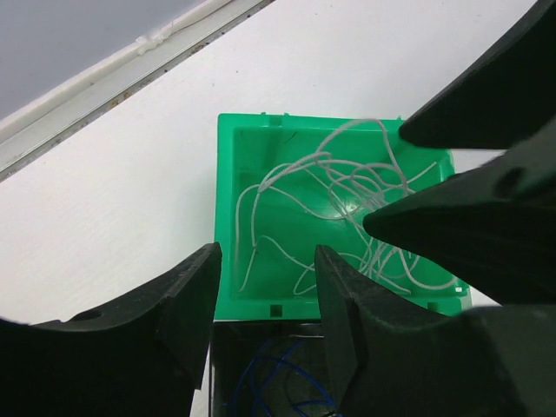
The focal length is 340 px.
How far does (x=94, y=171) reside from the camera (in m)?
0.27

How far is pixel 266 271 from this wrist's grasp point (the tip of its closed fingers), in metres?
0.11

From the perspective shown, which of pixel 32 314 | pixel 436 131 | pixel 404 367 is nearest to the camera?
pixel 404 367

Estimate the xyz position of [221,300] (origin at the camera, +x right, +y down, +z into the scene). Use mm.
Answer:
(-32, 47, 183)

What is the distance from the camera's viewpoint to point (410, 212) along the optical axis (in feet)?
0.37

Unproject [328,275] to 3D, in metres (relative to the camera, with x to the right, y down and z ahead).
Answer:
(0.018, 0.023, 0.123)

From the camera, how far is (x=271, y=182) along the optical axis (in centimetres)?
25.8

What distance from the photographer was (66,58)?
270 mm

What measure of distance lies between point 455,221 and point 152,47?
303mm

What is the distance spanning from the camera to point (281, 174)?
0.818 ft

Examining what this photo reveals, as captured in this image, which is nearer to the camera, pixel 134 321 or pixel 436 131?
pixel 134 321

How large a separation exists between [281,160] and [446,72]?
19.7 cm

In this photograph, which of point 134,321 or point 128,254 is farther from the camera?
point 128,254

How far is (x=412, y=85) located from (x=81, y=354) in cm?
32.9

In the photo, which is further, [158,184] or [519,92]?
[158,184]

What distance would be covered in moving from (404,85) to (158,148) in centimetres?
22.6

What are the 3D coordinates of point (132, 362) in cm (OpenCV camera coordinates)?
(-3.5, 3.6, 8.0)

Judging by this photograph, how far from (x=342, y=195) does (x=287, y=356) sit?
131mm

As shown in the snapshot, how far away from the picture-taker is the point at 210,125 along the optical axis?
0.28 metres

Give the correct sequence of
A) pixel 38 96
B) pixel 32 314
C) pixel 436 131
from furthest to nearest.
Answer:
1. pixel 38 96
2. pixel 32 314
3. pixel 436 131

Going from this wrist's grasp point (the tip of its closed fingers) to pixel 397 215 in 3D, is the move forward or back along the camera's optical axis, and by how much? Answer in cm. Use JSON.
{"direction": "back", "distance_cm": 3.0}

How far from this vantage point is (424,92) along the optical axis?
31.1cm

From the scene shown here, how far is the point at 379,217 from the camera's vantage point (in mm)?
131

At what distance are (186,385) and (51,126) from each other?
25.4 centimetres

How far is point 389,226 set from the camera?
12.6 cm

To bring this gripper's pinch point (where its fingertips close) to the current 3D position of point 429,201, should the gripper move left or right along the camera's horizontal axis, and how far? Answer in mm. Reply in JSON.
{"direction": "right", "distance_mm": 53}

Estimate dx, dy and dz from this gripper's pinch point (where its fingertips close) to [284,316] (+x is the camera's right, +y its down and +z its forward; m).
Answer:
(0.008, 0.039, 0.034)
